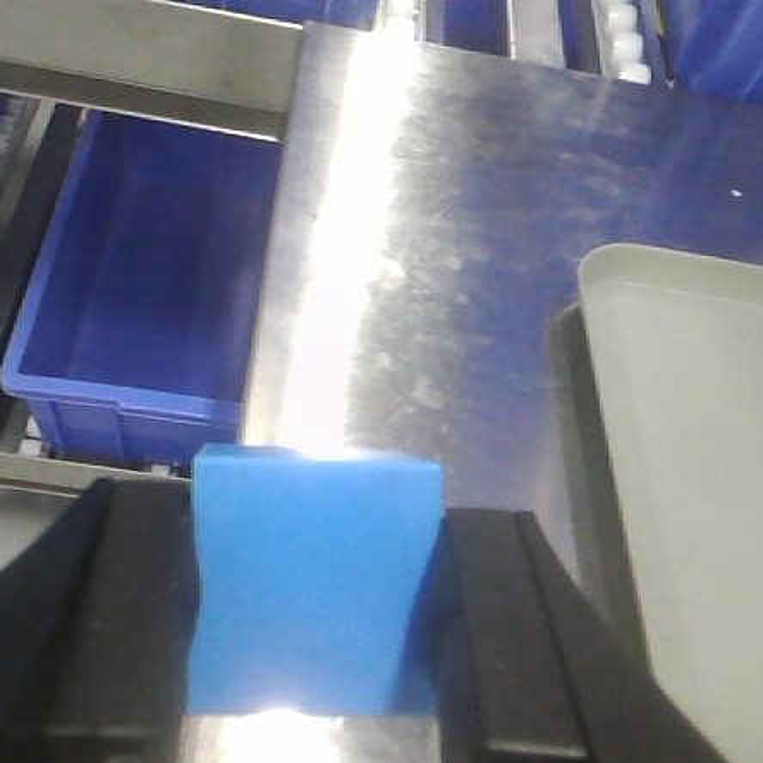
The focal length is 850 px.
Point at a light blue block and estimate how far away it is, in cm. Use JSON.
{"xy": [313, 545], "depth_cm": 10.9}
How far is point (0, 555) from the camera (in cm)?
104.8
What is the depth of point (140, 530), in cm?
10.2
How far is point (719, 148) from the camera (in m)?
0.504
